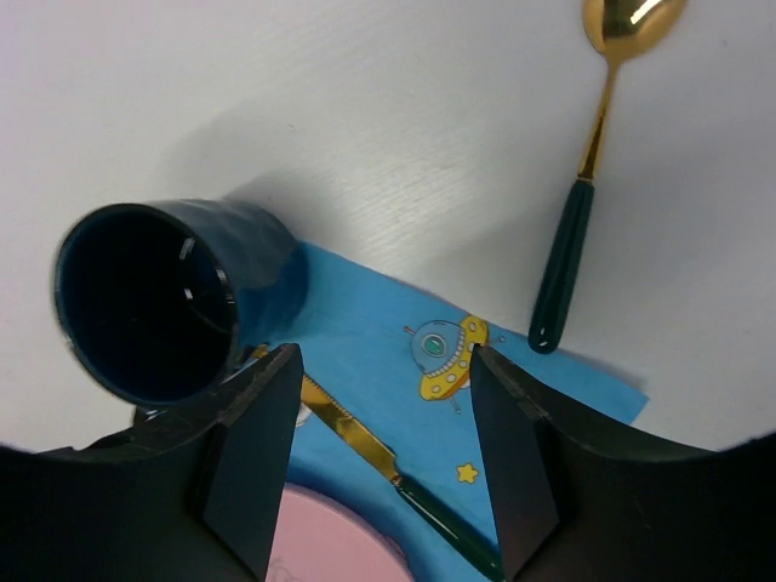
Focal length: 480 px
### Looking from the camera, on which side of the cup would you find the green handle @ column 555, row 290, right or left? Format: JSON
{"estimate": "right"}

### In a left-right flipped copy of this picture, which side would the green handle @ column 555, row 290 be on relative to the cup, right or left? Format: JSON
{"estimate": "left"}

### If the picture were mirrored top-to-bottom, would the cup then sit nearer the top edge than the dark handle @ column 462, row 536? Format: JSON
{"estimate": "no"}

